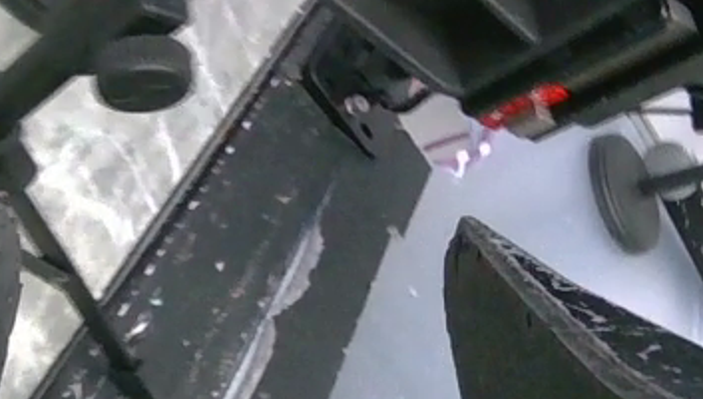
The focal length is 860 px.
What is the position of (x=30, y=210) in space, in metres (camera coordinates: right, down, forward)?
(-0.100, 0.004, 0.260)

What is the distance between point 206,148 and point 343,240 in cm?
9.7

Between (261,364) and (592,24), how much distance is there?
0.260 metres

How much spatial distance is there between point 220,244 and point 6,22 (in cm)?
13.6

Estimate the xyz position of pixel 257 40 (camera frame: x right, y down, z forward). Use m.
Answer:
(-0.051, -0.086, 0.460)

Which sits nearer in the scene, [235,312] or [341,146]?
[235,312]

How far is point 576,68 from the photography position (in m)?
0.179

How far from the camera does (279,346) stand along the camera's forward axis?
40.6 cm

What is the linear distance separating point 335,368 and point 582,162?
39.3cm

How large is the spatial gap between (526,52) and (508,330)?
0.273 feet

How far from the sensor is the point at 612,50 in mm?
175

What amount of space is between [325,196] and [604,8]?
0.993ft

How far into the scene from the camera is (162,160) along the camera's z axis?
1.255 ft

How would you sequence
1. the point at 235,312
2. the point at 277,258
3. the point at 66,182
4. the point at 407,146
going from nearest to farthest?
1. the point at 66,182
2. the point at 235,312
3. the point at 277,258
4. the point at 407,146

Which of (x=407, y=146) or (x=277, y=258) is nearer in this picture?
(x=277, y=258)

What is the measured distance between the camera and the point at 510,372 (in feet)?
0.369

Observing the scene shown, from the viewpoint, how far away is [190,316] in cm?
37.2

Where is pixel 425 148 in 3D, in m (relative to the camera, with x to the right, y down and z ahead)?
(0.045, -0.033, 0.554)

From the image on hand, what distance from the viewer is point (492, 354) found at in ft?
0.395

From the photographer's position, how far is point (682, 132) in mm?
822

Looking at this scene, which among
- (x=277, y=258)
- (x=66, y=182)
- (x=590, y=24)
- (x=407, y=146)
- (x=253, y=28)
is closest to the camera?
(x=590, y=24)

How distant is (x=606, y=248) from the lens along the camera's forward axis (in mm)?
736

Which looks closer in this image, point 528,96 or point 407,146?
point 528,96
